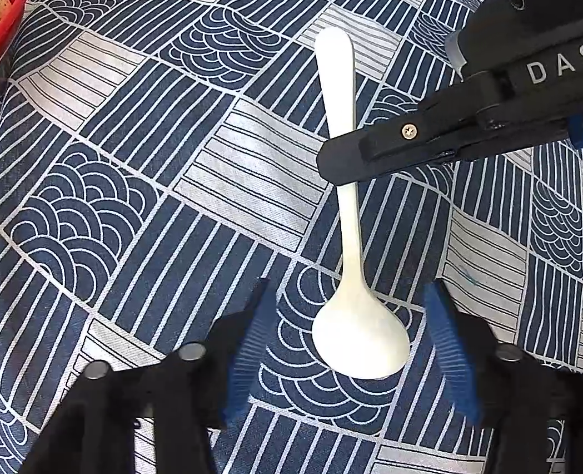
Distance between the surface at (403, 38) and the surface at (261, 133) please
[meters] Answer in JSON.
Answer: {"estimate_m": 0.175}
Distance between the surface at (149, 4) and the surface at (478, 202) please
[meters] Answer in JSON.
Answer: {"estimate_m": 0.299}
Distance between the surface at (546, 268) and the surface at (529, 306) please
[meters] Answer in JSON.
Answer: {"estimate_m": 0.039}
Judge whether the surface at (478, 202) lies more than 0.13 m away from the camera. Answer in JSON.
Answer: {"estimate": true}
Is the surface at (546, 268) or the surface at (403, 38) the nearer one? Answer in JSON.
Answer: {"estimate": "surface at (546, 268)"}
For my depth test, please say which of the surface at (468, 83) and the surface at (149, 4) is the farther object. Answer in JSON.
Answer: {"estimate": "surface at (149, 4)"}
